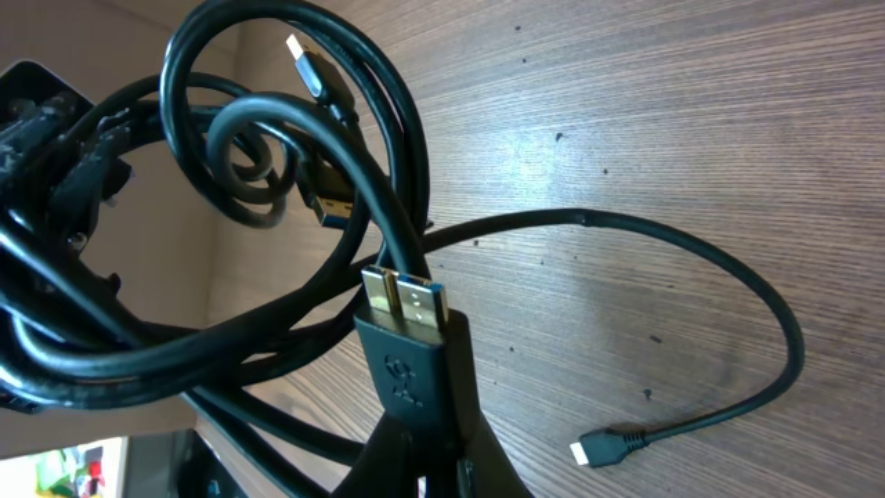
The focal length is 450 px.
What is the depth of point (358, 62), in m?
0.117
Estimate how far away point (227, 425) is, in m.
0.112
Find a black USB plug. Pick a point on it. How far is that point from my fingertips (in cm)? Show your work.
Where the fingertips would meet: pixel (436, 412), depth ~ 9.5 cm
Black USB plug: pixel (603, 447), depth ~ 28.2 cm
Forward = object depth - fingertip depth = 28.2 - 9.5 = 18.7 cm
Right of the fingertips ~ 10.5 cm
Down from the fingertips ~ 9.1 cm
Total distance = sqrt(forward**2 + right**2 + down**2) = sqrt(18.7**2 + 10.5**2 + 9.1**2) = 23.3 cm
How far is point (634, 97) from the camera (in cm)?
28.9
